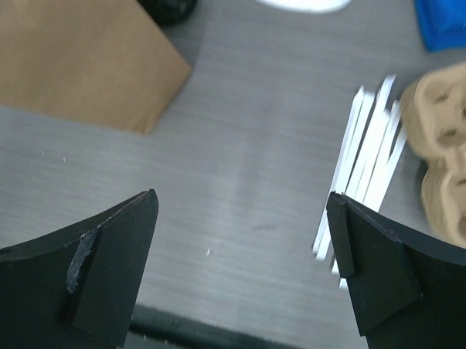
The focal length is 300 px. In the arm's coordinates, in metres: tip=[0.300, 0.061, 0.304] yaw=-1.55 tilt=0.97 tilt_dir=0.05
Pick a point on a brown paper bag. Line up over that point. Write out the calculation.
Brown paper bag: pixel (86, 59)
Going straight down, the gripper lands at: (254, 195)
Error right in the image: about -0.129 m
Error up in the image: about 0.109 m
Image right, in the arm's axes = (cos(yaw), sin(yaw)) = (cos(-1.55), sin(-1.55)) = (0.021, -1.000)
Image up, in the arm's axes = (-sin(yaw), cos(yaw)) = (1.000, 0.021)
Move = error right * image right + error up * image up = -0.129 * (0.021, -1.000) + 0.109 * (1.000, 0.021) = (0.106, 0.131) m
Goal = tip + move = (0.300, 0.061) + (0.106, 0.131) = (0.406, 0.192) m
Distance to move = sqrt(0.106^2 + 0.131^2) = 0.169 m
Lined up already (within 0.02 m)? 0.169 >= 0.02, so no
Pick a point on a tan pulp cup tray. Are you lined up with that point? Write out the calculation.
Tan pulp cup tray: pixel (447, 107)
Going straight down, the gripper lands at: (254, 195)
Error right in the image: about 0.249 m
Error up in the image: about 0.113 m
Image right, in the arm's axes = (cos(yaw), sin(yaw)) = (cos(-1.55), sin(-1.55)) = (0.021, -1.000)
Image up, in the arm's axes = (-sin(yaw), cos(yaw)) = (1.000, 0.021)
Move = error right * image right + error up * image up = 0.249 * (0.021, -1.000) + 0.113 * (1.000, 0.021) = (0.118, -0.247) m
Goal = tip + move = (0.300, 0.061) + (0.118, -0.247) = (0.418, -0.186) m
Distance to move = sqrt(0.118^2 + (-0.247)^2) = 0.274 m
Lined up (within 0.02 m)? 0.274 >= 0.02, so no
